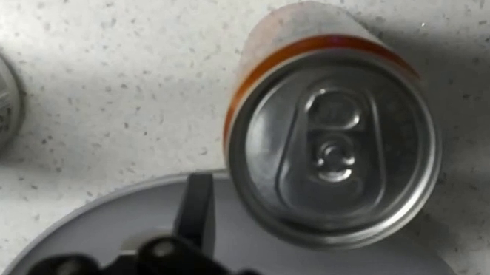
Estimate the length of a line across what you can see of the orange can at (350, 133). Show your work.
Actual span: about 5.5 cm
Edges: (229, 104), (440, 155)
Apparent span = sqrt((440 - 229)^2 + (155 - 104)^2) = 217 px
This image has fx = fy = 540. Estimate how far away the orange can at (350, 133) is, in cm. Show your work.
Depth = focal length * actual span / apparent span = 540 * 5.5 / 217 = 13.7 cm
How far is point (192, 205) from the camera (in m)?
0.136
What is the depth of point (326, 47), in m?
0.131
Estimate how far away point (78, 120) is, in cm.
24.6
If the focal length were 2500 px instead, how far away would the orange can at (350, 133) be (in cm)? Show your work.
Depth = focal length * actual span / apparent span = 2500 * 5.5 / 217 = 63.4 cm
